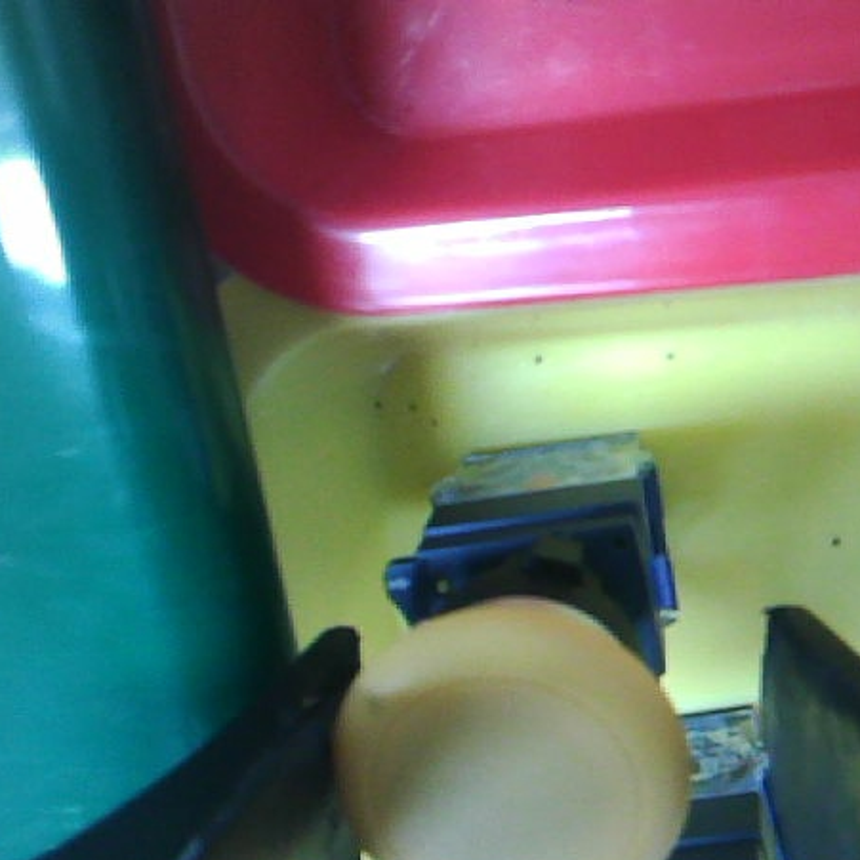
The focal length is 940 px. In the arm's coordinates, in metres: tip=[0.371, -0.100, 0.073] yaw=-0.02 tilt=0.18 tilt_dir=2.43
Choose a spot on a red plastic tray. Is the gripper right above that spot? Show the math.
Red plastic tray: pixel (399, 153)
Spot straight below the gripper: (580, 693)
Error right in the image ≈ -0.032 m
Error up in the image ≈ 0.067 m
Image right, in the arm's axes = (cos(yaw), sin(yaw)) = (cos(-0.02), sin(-0.02)) = (1.000, -0.020)
Image up, in the arm's axes = (-sin(yaw), cos(yaw)) = (0.020, 1.000)
Move = error right * image right + error up * image up = -0.032 * (1.000, -0.020) + 0.067 * (0.020, 1.000) = (-0.031, 0.068) m
Target = tip + move = (0.371, -0.100) + (-0.031, 0.068) = (0.340, -0.032) m
Distance to move = sqrt((-0.031)^2 + 0.068^2) = 0.075 m
Lined up (within 0.02 m)? 0.075 >= 0.02, so no
